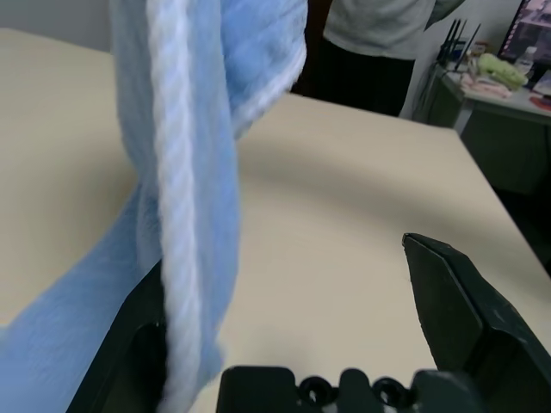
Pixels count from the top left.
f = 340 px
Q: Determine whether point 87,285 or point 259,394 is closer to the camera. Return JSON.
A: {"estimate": "point 259,394"}
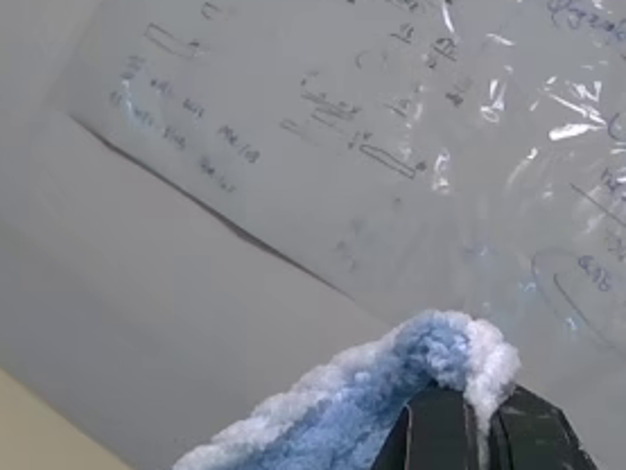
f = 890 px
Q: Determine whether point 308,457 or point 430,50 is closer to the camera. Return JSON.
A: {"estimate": "point 308,457"}
